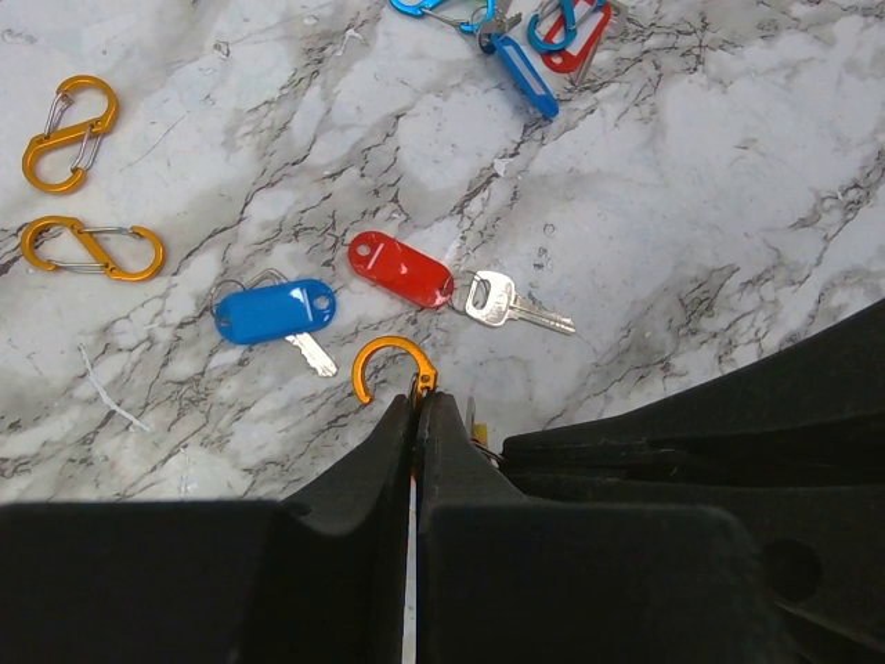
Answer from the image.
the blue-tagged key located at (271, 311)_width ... 0.02 m
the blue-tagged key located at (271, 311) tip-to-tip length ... 0.05 m
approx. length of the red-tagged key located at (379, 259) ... 0.05 m
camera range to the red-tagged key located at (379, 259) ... 0.23 m
